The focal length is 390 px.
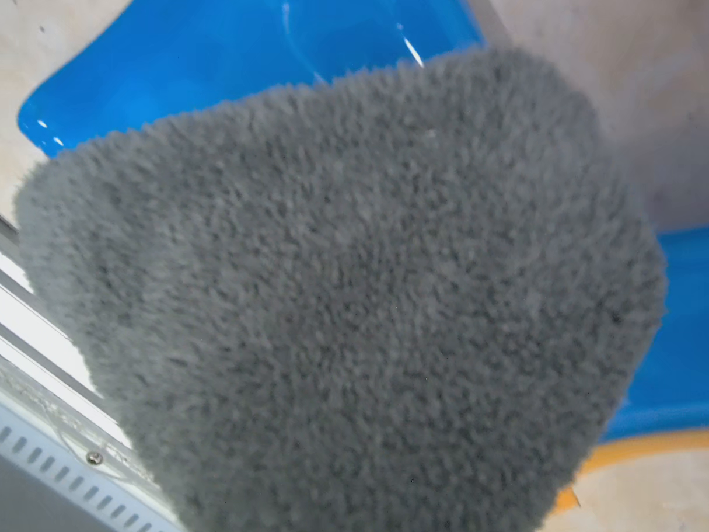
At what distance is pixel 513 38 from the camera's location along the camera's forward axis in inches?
6.56

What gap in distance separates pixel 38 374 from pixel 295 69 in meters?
0.23

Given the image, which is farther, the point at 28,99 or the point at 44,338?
the point at 44,338

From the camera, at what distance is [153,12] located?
167 millimetres

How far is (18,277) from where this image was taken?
21.4 cm

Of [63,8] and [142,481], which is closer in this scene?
[63,8]

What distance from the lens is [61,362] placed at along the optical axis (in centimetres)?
23.2

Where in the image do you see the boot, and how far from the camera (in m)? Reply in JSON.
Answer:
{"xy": [254, 25], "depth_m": 0.167}

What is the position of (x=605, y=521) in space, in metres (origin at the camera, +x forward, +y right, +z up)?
(0.256, 0.167, -0.159)

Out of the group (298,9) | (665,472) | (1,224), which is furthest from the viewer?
(665,472)

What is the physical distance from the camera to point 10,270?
8.39 inches

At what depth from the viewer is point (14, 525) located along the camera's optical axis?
280 mm

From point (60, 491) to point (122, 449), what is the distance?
0.07m

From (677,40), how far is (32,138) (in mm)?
278

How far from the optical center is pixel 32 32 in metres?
0.17

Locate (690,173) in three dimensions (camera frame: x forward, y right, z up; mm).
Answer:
(181, 150, 38)

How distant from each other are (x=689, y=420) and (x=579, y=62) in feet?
0.46

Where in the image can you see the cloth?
(341,315)

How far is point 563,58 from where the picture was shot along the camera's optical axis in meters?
0.17
